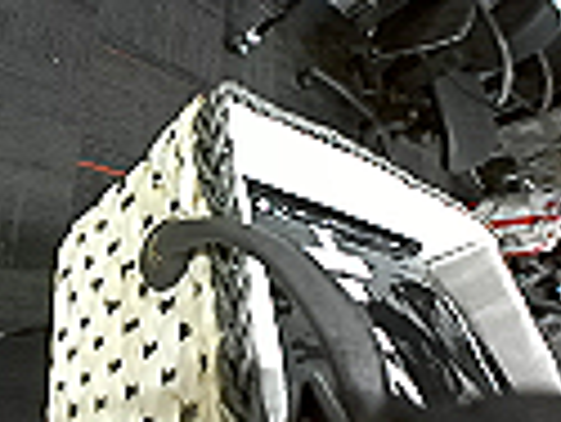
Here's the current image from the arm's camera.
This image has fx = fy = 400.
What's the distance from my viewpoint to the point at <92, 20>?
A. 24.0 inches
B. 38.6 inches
B
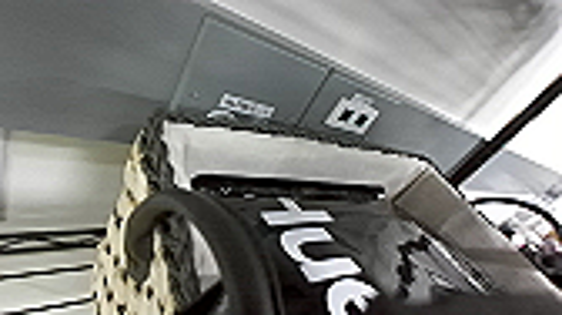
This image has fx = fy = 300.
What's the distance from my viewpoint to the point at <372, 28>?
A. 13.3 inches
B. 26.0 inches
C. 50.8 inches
A
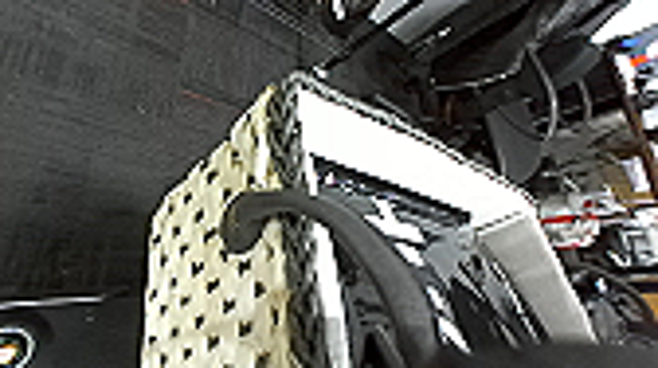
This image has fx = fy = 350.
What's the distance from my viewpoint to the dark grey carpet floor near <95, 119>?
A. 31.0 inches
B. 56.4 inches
A
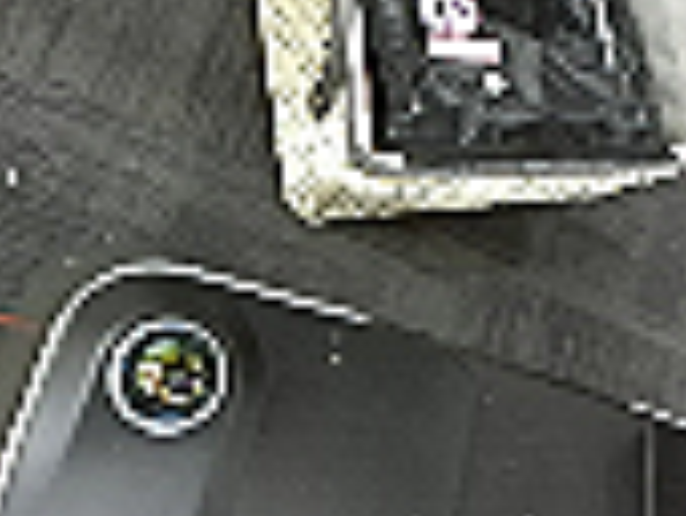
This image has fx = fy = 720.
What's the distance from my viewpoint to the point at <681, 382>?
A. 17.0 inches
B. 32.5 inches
B
